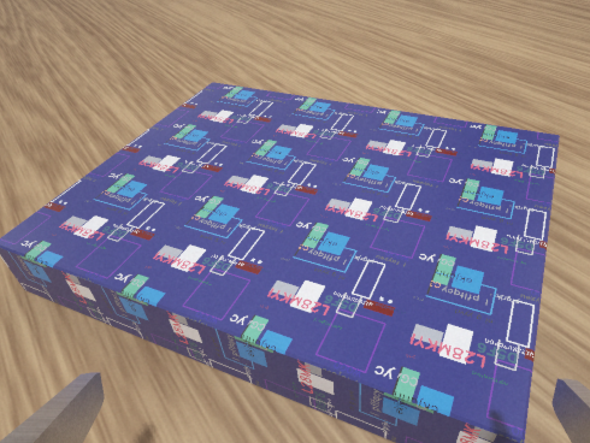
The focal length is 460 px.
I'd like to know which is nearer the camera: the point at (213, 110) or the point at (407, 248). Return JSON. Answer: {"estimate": "point at (407, 248)"}
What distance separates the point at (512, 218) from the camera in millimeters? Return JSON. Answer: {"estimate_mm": 179}
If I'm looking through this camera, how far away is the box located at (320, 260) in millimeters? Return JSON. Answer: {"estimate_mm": 170}
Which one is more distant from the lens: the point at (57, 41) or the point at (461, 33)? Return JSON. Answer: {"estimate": "point at (57, 41)"}
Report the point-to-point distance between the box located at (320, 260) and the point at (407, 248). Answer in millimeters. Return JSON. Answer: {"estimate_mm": 33}
